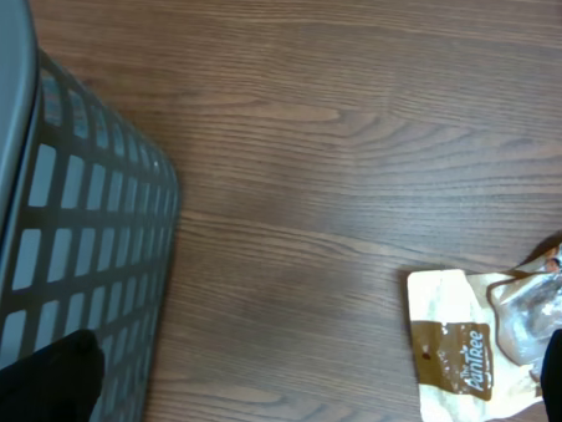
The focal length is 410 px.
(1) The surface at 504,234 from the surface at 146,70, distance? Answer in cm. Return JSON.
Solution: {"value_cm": 39.6}
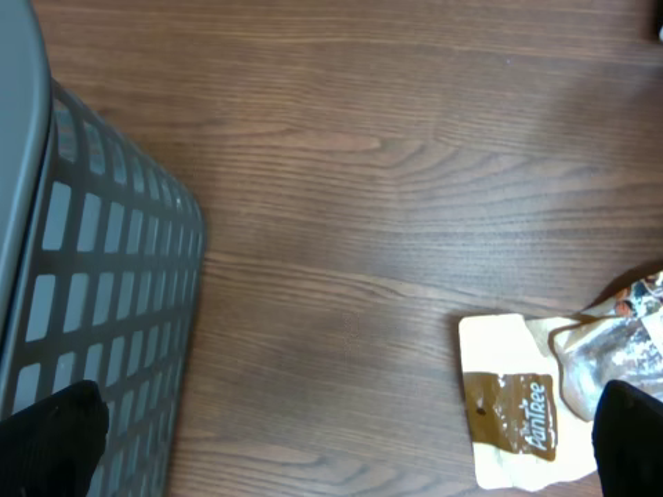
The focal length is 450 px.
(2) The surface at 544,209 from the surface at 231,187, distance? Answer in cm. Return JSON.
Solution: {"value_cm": 27.8}
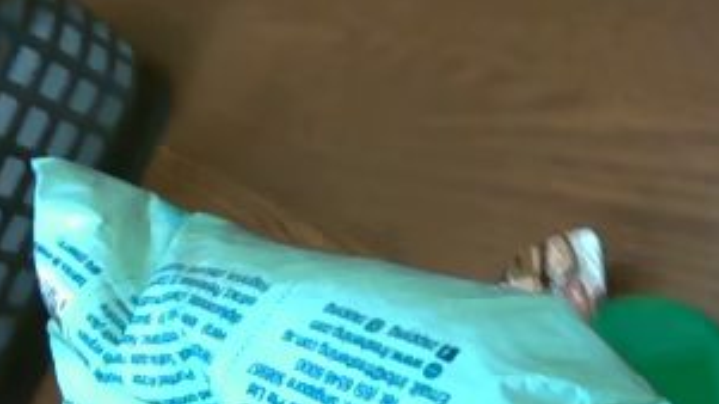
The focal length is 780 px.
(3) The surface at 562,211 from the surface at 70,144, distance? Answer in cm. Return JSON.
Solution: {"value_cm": 35.5}
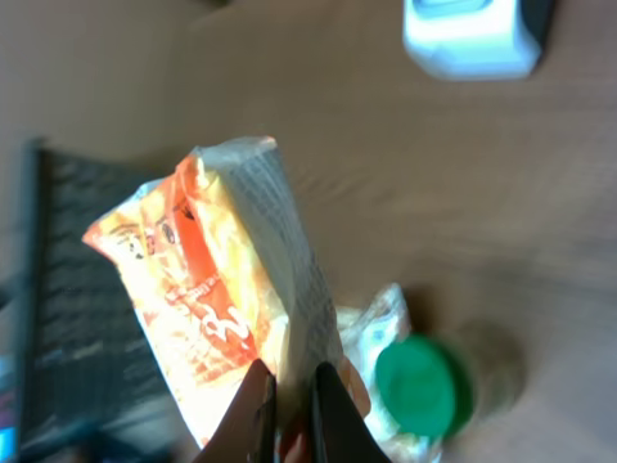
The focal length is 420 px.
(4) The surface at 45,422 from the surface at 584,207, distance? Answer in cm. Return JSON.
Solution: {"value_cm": 66.2}
